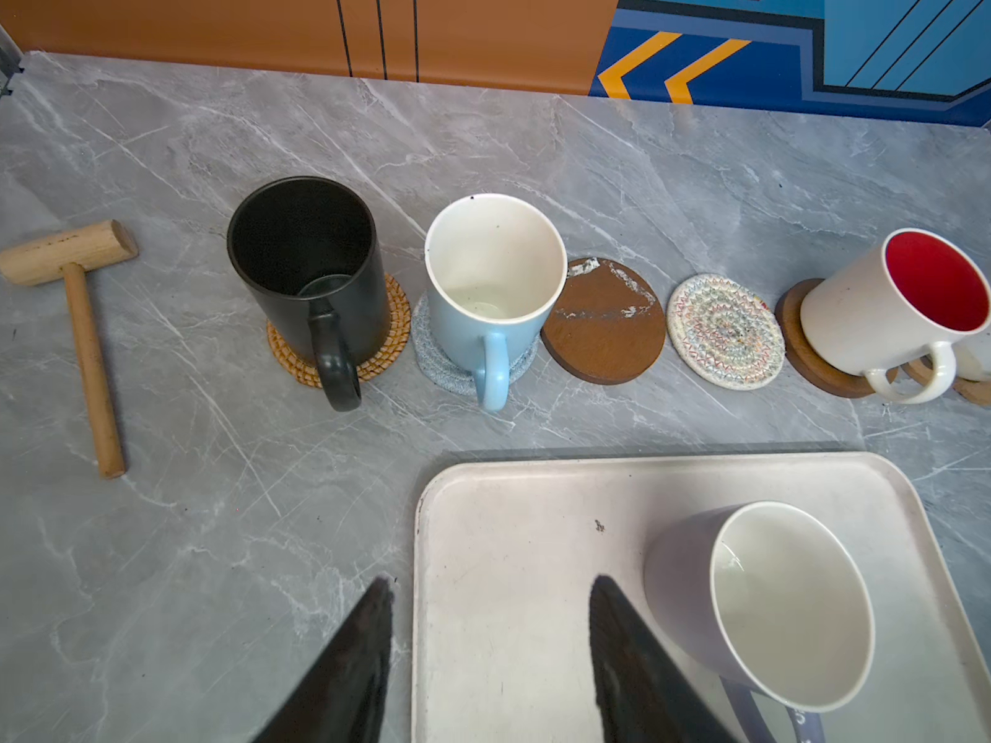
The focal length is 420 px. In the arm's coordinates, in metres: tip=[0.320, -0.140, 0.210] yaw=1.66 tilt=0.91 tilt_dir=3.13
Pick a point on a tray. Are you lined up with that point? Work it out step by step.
Tray: at (522, 527)
Where the gripper would land if it went straight down: (447, 585)
Error right in the image ≈ 0.049 m
Error up in the image ≈ 0.033 m
Image right, in the arm's axes = (cos(yaw), sin(yaw)) = (cos(1.66), sin(1.66)) = (-0.089, 0.996)
Image up, in the arm's axes = (-sin(yaw), cos(yaw)) = (-0.996, -0.089)
Move = error right × image right + error up × image up = 0.049 × (-0.089, 0.996) + 0.033 × (-0.996, -0.089) = (-0.037, 0.046) m
New position = tip + move = (0.320, -0.140) + (-0.037, 0.046) = (0.283, -0.094) m
Length of the move = √((-0.037)² + 0.046²) = 0.059 m
Lined up (within 0.02 m)? 0.059 ≥ 0.02, so no
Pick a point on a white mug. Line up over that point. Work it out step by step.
White mug: at (889, 287)
Where the gripper would land if it went straight down: (447, 585)
Error right in the image ≈ 0.298 m
Error up in the image ≈ 0.175 m
Image right, in the arm's axes = (cos(yaw), sin(yaw)) = (cos(1.66), sin(1.66)) = (-0.089, 0.996)
Image up, in the arm's axes = (-sin(yaw), cos(yaw)) = (-0.996, -0.089)
Move = error right × image right + error up × image up = 0.298 × (-0.089, 0.996) + 0.175 × (-0.996, -0.089) = (-0.201, 0.281) m
New position = tip + move = (0.320, -0.140) + (-0.201, 0.281) = (0.119, 0.141) m
Length of the move = √((-0.201)² + 0.281²) = 0.345 m
Lined up to begin with (within 0.02 m)? 0.345 ≥ 0.02, so no
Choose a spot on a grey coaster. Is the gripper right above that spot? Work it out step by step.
Grey coaster: at (448, 375)
Where the gripper would land if it went straight down: (447, 585)
Error right in the image ≈ -0.006 m
Error up in the image ≈ 0.135 m
Image right, in the arm's axes = (cos(yaw), sin(yaw)) = (cos(1.66), sin(1.66)) = (-0.089, 0.996)
Image up, in the arm's axes = (-sin(yaw), cos(yaw)) = (-0.996, -0.089)
Move = error right × image right + error up × image up = -0.006 × (-0.089, 0.996) + 0.135 × (-0.996, -0.089) = (-0.134, -0.018) m
New position = tip + move = (0.320, -0.140) + (-0.134, -0.018) = (0.186, -0.158) m
Length of the move = √((-0.134)² + (-0.018)²) = 0.135 m
Lined up (within 0.02 m)? 0.135 ≥ 0.02, so no
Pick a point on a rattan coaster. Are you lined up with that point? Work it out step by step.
Rattan coaster: at (299, 367)
Where the gripper would land if it went straight down: (447, 585)
Error right in the image ≈ -0.115 m
Error up in the image ≈ 0.136 m
Image right, in the arm's axes = (cos(yaw), sin(yaw)) = (cos(1.66), sin(1.66)) = (-0.089, 0.996)
Image up, in the arm's axes = (-sin(yaw), cos(yaw)) = (-0.996, -0.089)
Move = error right × image right + error up × image up = -0.115 × (-0.089, 0.996) + 0.136 × (-0.996, -0.089) = (-0.125, -0.127) m
New position = tip + move = (0.320, -0.140) + (-0.125, -0.127) = (0.195, -0.267) m
Length of the move = √((-0.125)² + (-0.127)²) = 0.178 m
Lined up (within 0.02 m)? 0.178 ≥ 0.02, so no
